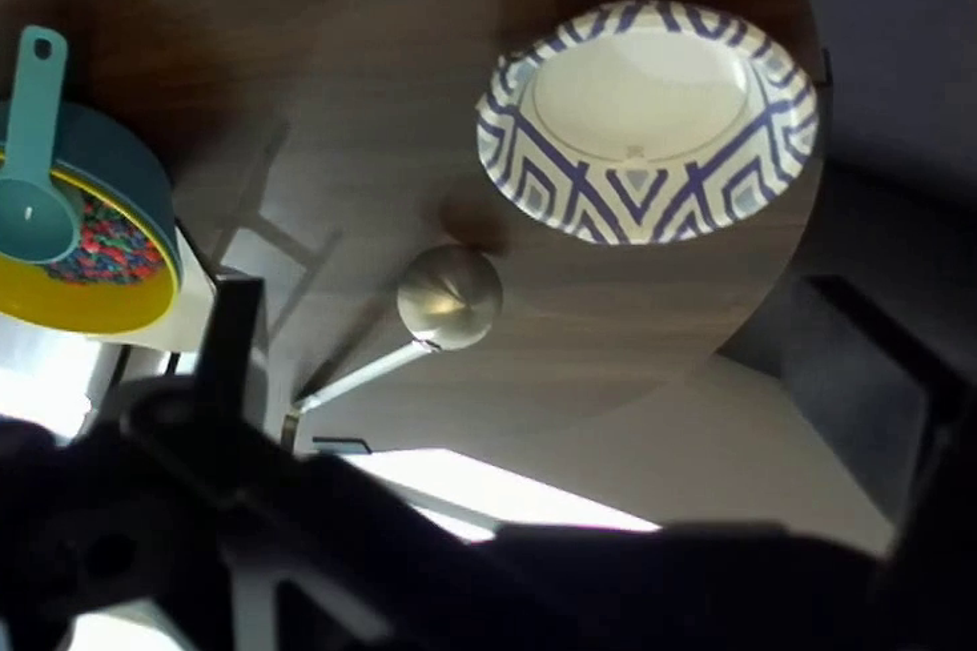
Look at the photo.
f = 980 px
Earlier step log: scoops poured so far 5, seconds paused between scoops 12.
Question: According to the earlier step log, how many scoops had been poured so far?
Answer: 5 scoops

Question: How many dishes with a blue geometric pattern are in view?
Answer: There is one dish with a blue geometric pattern.

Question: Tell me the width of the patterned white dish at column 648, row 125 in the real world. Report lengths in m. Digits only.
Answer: 0.152

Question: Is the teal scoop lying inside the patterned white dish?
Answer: No, the teal scoop is not in the patterned dish.

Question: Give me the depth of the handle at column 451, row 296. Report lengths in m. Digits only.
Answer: 0.584

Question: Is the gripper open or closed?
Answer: The gripper is open.

